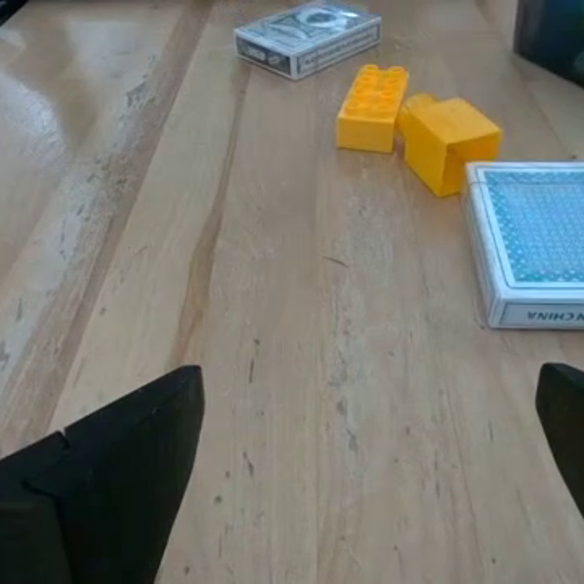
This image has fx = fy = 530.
The side of the gripper that the teal-backed card pack at (566, 260) is on is the right.
The tool-frame vertical offset from the gripper line to the yellow brick at (369, 112) comes out to 1.9 inches up.
Looking down the gripper's axis, the fingertips are behind the teal-backed card pack at (566, 260) by 4.1 inches.
